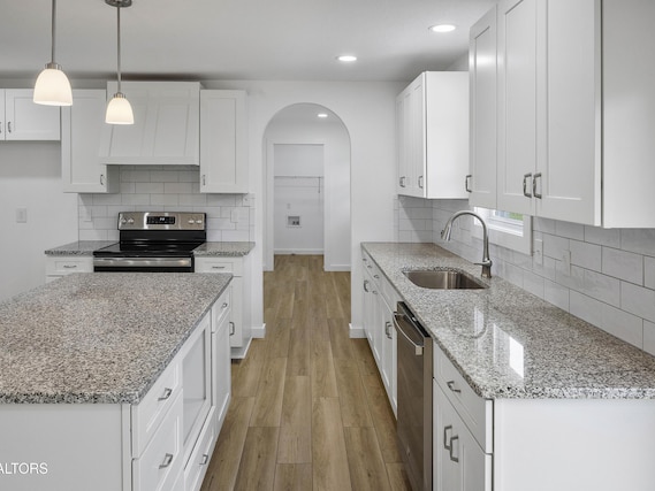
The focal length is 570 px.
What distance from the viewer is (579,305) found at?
7.39 ft

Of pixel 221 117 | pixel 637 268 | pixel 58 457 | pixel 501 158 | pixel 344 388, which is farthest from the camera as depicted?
pixel 221 117

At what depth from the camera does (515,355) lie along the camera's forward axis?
1759 millimetres

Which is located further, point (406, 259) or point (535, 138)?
point (406, 259)

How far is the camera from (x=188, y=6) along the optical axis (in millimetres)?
2979

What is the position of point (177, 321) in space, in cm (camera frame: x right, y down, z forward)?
(-56, 29, 214)

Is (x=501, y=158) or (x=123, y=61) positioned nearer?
(x=501, y=158)

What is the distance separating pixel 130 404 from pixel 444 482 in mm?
1119

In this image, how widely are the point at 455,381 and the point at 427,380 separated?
0.33 metres

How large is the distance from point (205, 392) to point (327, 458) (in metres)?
0.73

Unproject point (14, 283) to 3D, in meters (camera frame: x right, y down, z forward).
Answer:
(-2.80, 0.34, 5.04)

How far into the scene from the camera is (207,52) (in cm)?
394

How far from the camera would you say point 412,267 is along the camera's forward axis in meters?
3.59

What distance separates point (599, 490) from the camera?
1.53 metres

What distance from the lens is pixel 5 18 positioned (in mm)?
3188

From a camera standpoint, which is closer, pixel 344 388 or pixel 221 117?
pixel 344 388

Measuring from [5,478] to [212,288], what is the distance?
4.97 ft

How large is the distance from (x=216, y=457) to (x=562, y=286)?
185 centimetres

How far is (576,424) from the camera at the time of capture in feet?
5.01

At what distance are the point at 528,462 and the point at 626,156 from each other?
846mm

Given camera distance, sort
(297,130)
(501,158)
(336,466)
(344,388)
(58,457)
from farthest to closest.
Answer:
1. (297,130)
2. (344,388)
3. (336,466)
4. (501,158)
5. (58,457)

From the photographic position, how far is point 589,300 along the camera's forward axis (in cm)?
217

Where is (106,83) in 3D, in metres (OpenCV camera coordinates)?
(-1.90, -1.39, 4.86)
